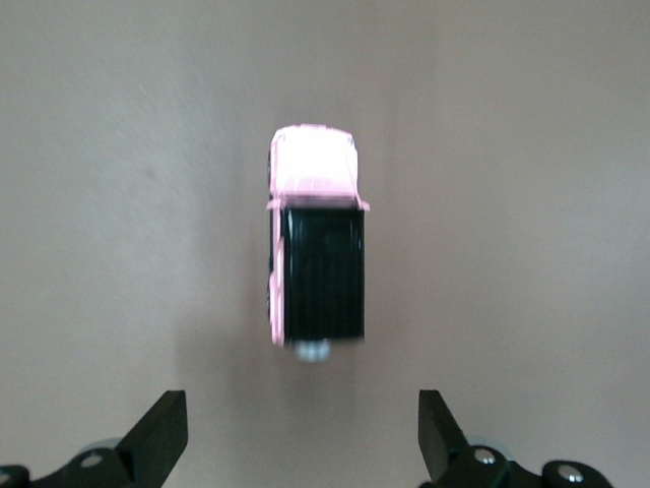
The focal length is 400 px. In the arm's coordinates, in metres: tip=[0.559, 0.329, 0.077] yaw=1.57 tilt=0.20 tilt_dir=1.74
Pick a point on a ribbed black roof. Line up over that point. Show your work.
Ribbed black roof: at (322, 267)
Where the gripper would land: (286, 342)
Offset right in the image: about 0.008 m
Offset up in the image: about 0.054 m
Image right, in the arm's axes = (cos(yaw), sin(yaw)) = (cos(1.57), sin(1.57)) = (0.001, 1.000)
Image up, in the arm's axes = (-sin(yaw), cos(yaw)) = (-1.000, 0.001)
Move = offset right * image right + offset up * image up = 0.008 * (0.001, 1.000) + 0.054 * (-1.000, 0.001) = (-0.054, 0.008) m
New position = tip + move = (0.559, 0.329) + (-0.054, 0.008) = (0.505, 0.337) m
Distance to move = sqrt((-0.054)^2 + 0.008^2) = 0.055 m
Already lined up (within 0.02 m)? 0.055 >= 0.02, so no
